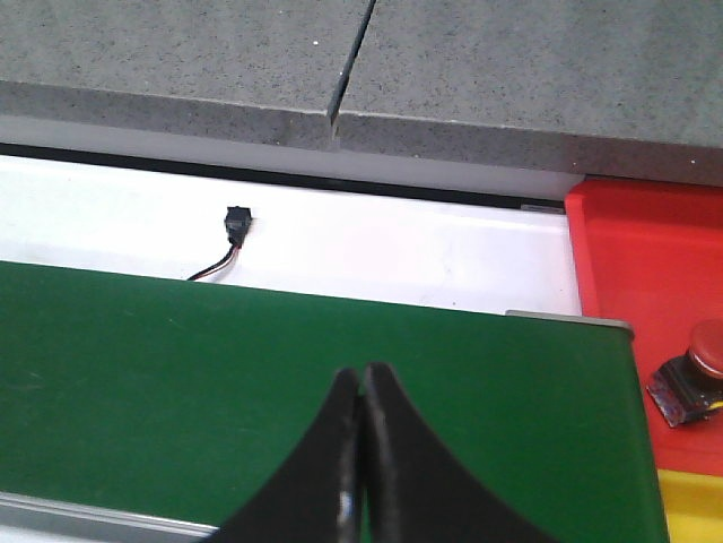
Figure out whether the yellow tray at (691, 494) lies left or right of the hand.

Right.

After going 0.1 m forward, am I still short of the red button?

Yes.

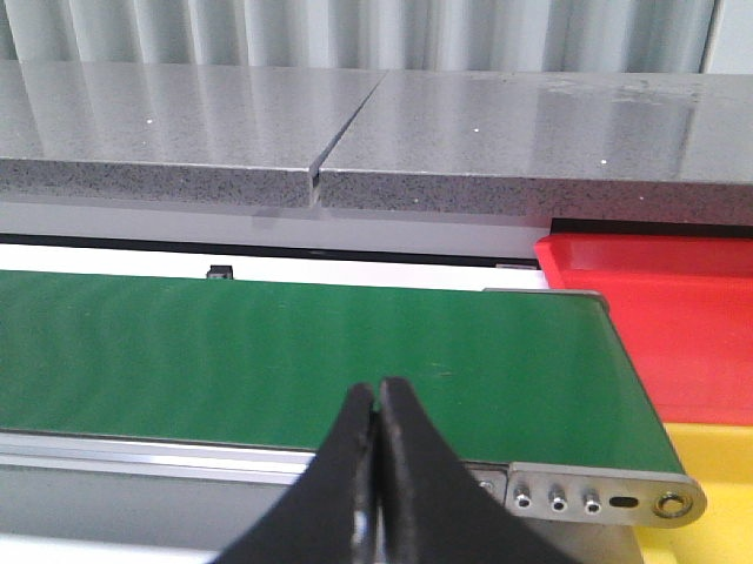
Figure out whether the yellow tray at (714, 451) lies left or right of the hand.

Right.

After going 0.3 m forward, am I still short of the yellow tray?

No.

